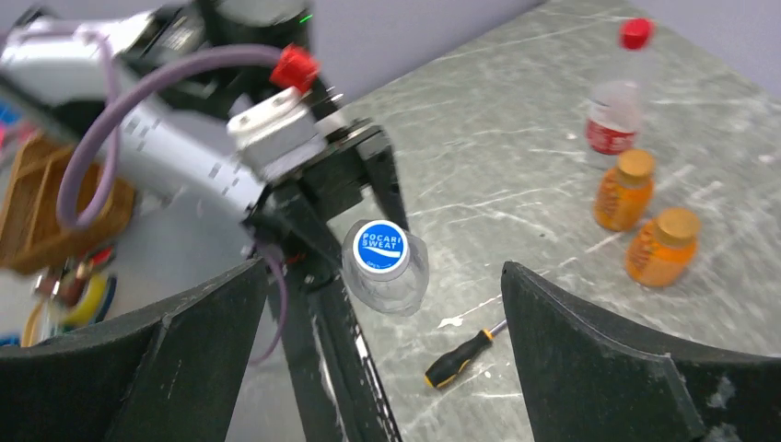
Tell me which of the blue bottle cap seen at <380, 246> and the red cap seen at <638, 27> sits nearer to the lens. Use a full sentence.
The nearer to the camera, of the blue bottle cap seen at <380, 246> and the red cap seen at <638, 27>, is the blue bottle cap.

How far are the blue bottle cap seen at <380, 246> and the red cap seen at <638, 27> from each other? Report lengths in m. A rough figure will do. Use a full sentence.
Measured in 3D, the distance from the blue bottle cap seen at <380, 246> to the red cap seen at <638, 27> is 0.40 meters.

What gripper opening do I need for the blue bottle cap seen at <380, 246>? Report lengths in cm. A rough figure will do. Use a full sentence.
The blue bottle cap seen at <380, 246> has a width of 3 centimeters.

